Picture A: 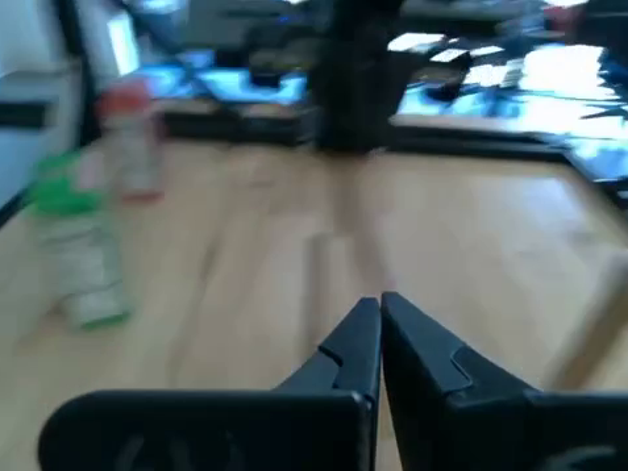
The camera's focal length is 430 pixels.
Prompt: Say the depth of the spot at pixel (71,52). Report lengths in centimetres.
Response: 57.5

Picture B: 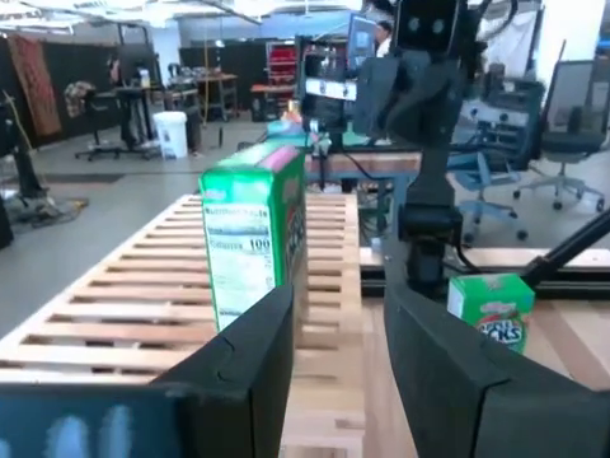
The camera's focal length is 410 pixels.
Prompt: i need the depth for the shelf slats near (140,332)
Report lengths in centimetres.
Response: 28.8

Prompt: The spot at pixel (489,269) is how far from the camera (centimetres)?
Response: 66.1

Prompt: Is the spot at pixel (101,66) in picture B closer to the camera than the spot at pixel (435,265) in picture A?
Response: no

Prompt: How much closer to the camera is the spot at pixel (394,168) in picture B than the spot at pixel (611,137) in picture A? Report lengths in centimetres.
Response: 146.9

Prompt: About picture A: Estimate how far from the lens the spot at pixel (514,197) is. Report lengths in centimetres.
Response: 56.5

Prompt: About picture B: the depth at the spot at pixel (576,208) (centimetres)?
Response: 331.2

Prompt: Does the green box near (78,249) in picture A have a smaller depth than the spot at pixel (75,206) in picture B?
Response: yes

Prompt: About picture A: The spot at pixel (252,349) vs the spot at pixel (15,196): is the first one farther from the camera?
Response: no

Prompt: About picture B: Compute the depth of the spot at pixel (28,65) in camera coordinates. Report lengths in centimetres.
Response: 455.6

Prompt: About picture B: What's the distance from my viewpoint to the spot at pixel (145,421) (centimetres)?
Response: 3.5

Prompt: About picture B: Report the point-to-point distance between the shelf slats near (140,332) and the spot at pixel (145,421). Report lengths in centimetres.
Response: 27.9

